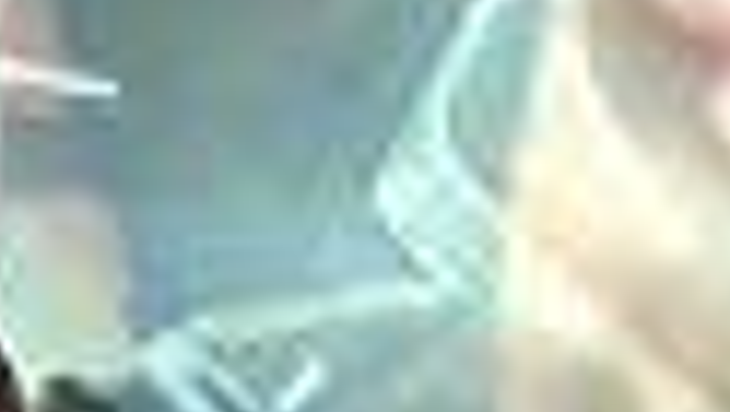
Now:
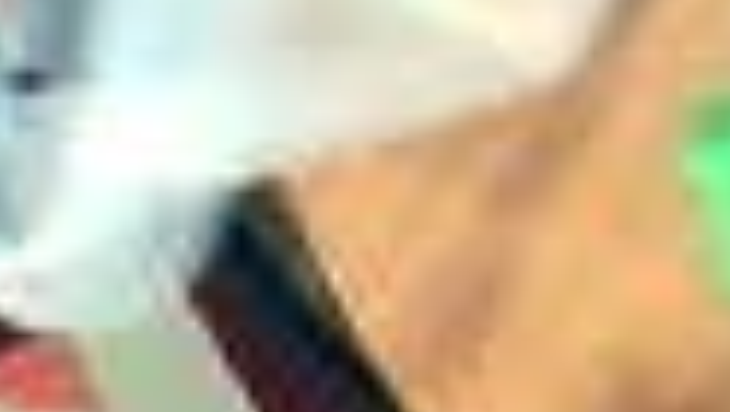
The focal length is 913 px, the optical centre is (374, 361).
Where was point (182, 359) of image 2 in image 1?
out of view
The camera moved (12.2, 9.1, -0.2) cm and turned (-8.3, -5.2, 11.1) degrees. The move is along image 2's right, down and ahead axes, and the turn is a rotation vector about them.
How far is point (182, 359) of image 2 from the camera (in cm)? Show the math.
Match in image 1: out of view, so can't triangulate
Depth by eye ≈ 166.1 cm
